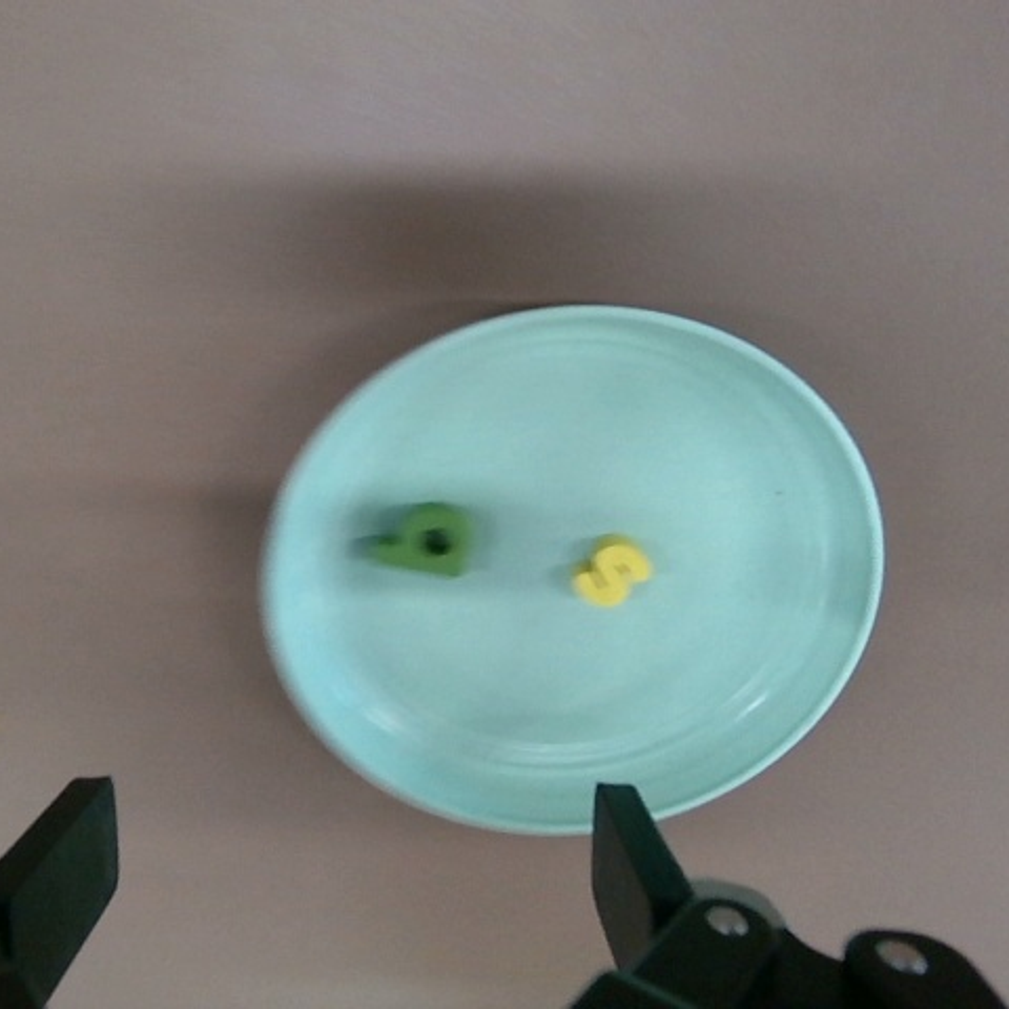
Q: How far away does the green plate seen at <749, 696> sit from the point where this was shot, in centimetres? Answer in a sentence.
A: From the lens, the green plate seen at <749, 696> is about 29.2 centimetres away.
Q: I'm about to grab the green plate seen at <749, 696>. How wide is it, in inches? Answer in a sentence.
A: Side to side, the width of the green plate seen at <749, 696> is about 7.7 inches.
